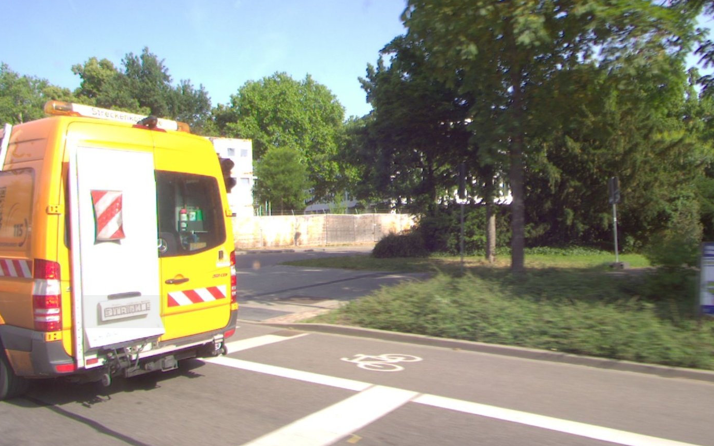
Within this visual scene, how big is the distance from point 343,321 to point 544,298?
330 cm

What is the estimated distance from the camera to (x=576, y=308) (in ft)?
23.4

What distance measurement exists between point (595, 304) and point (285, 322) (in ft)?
16.7

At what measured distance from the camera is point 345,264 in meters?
21.3

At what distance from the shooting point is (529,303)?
719cm

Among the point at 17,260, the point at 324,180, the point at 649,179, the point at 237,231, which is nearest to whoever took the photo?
the point at 17,260

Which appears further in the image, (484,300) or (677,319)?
(484,300)

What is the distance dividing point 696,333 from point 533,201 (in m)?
18.8

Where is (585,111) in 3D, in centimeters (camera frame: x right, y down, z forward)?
(400, -187, 852)

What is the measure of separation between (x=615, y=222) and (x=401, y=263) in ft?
35.4

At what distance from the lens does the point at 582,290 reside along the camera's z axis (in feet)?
26.9

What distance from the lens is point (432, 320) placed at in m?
7.14

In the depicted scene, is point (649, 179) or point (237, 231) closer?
point (237, 231)

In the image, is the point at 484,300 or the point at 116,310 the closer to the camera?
the point at 116,310

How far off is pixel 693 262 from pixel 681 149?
17255 millimetres

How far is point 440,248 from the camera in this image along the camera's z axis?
22975mm

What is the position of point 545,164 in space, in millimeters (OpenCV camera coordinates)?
(8650, -2608, 22527)

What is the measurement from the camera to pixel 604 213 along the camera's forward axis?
2073 cm

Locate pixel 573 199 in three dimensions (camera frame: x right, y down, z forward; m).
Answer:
(10.82, -1.16, 24.40)

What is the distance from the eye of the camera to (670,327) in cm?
552

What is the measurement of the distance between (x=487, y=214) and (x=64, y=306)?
19784 millimetres

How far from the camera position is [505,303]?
23.6ft

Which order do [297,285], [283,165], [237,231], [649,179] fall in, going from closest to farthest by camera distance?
[237,231]
[297,285]
[649,179]
[283,165]
